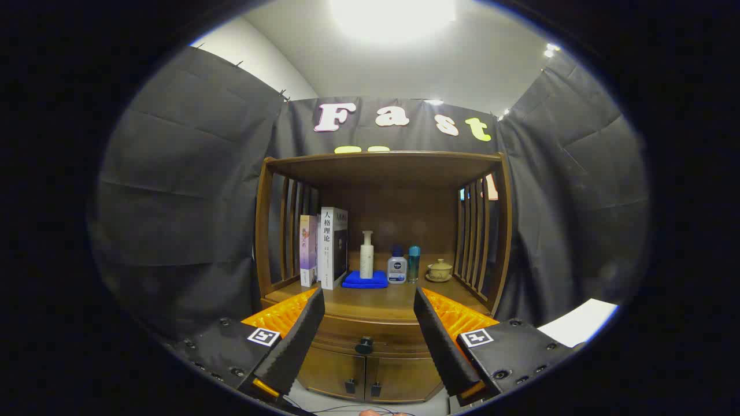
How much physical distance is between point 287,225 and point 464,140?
1.260 meters

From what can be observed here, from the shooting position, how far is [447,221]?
2.180 feet

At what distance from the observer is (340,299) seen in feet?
1.424

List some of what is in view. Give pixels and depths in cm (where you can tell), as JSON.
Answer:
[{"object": "cabinet", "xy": [324, 370]}, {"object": "countertop already carried books", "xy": [324, 248], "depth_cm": 49.5}, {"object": "lidded cup", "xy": [440, 270], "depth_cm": 55.3}, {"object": "pump bottle", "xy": [366, 255], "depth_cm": 58.9}, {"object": "blue cloth", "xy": [356, 282], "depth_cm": 52.2}]

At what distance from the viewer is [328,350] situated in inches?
12.74

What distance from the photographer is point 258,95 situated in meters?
0.841

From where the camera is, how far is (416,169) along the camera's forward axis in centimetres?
45.0

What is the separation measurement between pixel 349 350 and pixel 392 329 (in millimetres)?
126

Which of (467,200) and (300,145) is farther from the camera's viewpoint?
(300,145)

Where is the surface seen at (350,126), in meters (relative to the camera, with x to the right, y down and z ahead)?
(-0.162, -0.669, 1.099)

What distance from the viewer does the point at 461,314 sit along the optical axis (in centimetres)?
9.3

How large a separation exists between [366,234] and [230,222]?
27.63 inches

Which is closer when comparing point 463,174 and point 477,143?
point 463,174

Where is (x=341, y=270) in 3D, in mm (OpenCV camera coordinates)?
(-107, 195, 566)

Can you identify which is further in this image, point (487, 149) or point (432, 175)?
point (487, 149)

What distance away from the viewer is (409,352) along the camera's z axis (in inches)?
12.34

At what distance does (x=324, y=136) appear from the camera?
3.532 ft

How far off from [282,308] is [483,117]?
1795 millimetres
